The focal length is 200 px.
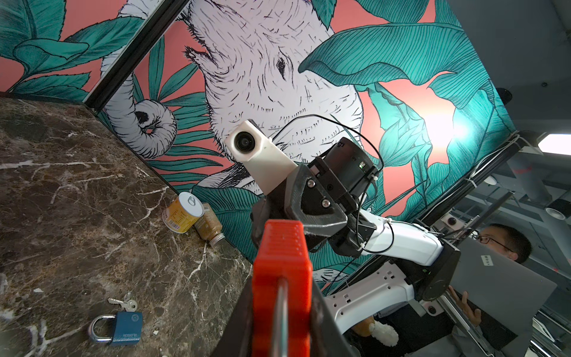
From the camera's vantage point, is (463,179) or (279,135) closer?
(279,135)

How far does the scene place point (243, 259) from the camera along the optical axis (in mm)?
631

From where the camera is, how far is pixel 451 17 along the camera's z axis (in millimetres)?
590

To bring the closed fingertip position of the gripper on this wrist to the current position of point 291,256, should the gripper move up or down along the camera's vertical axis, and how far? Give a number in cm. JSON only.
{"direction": "up", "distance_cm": 2.2}

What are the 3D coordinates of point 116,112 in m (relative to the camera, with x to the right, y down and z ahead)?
(-0.510, -0.174, 0.628)

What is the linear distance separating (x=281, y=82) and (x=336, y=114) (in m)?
0.198

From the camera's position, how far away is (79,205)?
0.354 meters

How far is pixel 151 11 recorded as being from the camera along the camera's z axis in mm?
545

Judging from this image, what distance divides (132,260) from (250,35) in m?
0.606

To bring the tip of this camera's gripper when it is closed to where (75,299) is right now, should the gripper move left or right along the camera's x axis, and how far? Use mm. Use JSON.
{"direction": "left", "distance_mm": 271}

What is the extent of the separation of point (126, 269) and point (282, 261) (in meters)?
0.398

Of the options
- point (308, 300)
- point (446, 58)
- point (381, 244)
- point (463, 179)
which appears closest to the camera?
point (308, 300)

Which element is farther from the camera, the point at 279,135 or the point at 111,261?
the point at 279,135

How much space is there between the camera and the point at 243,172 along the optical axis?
67.7 cm

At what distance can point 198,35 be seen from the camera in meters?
0.593

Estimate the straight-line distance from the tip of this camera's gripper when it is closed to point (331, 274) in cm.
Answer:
79.0

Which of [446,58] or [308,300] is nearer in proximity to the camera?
[308,300]

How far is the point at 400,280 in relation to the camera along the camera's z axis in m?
0.388

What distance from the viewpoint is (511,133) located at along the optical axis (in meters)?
0.688

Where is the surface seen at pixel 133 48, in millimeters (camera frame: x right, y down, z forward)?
(-417, -331, 572)

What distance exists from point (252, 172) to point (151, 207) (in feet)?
1.267

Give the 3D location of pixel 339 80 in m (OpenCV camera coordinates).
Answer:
(0.186, -0.267, 0.624)

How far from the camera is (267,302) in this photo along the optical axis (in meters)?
0.071

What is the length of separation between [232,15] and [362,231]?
644 mm

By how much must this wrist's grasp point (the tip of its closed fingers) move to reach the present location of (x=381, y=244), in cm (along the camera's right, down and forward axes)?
(15.7, 5.2, 21.3)

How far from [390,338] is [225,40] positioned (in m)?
1.172

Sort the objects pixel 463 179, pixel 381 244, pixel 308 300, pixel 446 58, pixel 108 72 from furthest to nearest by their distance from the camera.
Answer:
pixel 463 179 > pixel 446 58 > pixel 108 72 > pixel 381 244 > pixel 308 300
